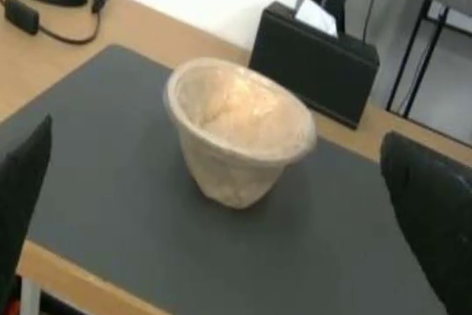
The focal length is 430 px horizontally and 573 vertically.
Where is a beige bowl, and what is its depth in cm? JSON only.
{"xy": [242, 126], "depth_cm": 49.9}
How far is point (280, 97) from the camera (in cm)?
50.5
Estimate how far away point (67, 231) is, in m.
0.348
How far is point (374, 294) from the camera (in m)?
0.391
